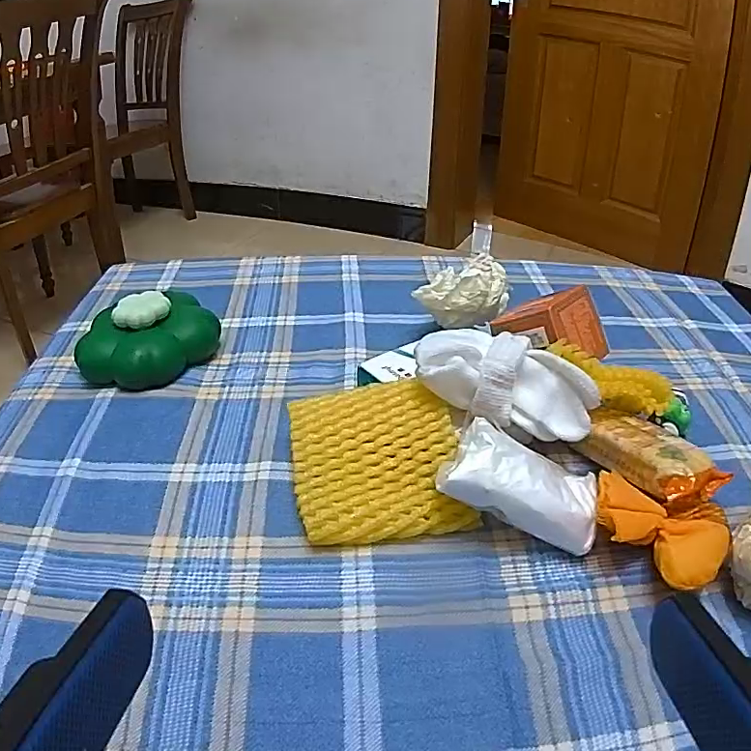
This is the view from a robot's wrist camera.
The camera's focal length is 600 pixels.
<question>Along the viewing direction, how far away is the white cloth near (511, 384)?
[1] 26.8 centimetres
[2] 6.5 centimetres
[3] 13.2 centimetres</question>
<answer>1</answer>
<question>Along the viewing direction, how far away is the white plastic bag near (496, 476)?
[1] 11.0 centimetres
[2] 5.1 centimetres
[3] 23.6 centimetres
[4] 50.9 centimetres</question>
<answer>3</answer>
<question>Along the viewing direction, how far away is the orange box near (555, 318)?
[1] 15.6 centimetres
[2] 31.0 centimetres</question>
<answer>2</answer>
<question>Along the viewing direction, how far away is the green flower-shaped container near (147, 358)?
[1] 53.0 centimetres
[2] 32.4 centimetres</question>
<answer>2</answer>
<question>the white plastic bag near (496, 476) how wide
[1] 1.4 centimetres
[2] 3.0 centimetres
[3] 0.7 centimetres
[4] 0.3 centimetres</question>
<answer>2</answer>
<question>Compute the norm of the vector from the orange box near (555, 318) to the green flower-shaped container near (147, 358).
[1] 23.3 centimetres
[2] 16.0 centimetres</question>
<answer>1</answer>
